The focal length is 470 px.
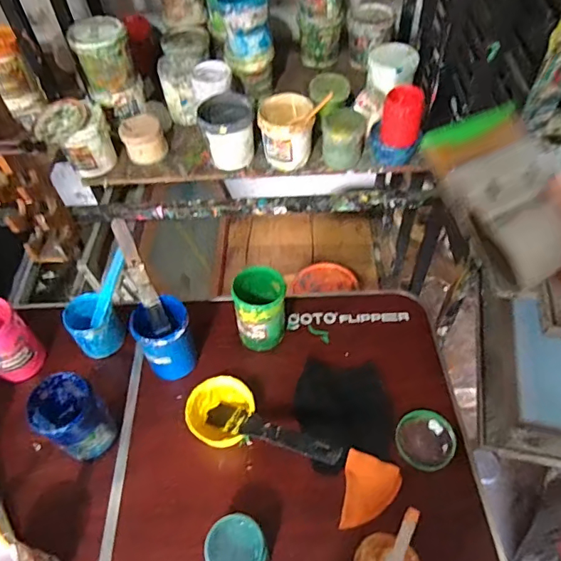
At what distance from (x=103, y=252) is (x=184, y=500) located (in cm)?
61.2

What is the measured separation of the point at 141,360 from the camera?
903 mm

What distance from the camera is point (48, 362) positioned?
0.948 meters

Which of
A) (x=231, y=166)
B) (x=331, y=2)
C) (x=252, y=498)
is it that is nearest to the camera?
(x=252, y=498)

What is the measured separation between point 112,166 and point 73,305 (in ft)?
1.233

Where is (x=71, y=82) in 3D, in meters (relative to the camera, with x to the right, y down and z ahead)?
(-0.602, -0.569, 1.342)

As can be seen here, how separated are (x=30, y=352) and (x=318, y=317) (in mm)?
553

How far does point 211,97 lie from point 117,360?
2.017ft

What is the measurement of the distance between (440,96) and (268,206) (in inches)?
17.77

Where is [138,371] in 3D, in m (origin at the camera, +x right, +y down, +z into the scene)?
(-0.273, 0.174, 0.894)

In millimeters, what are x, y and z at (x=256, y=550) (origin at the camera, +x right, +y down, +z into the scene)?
(-32, 361, 623)

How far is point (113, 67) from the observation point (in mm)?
1027

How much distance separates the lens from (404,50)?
1.089 metres

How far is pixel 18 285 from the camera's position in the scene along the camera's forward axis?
168.5 cm

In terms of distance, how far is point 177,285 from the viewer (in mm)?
1318

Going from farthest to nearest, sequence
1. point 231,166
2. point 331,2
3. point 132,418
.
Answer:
point 331,2 > point 231,166 > point 132,418

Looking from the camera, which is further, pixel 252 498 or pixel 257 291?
pixel 257 291

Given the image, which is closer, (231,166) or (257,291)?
(257,291)

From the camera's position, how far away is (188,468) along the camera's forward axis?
2.562 feet

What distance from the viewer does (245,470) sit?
2.531 ft

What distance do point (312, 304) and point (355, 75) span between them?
73.6cm

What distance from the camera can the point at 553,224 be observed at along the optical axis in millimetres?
339

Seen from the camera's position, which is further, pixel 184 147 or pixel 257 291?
pixel 184 147
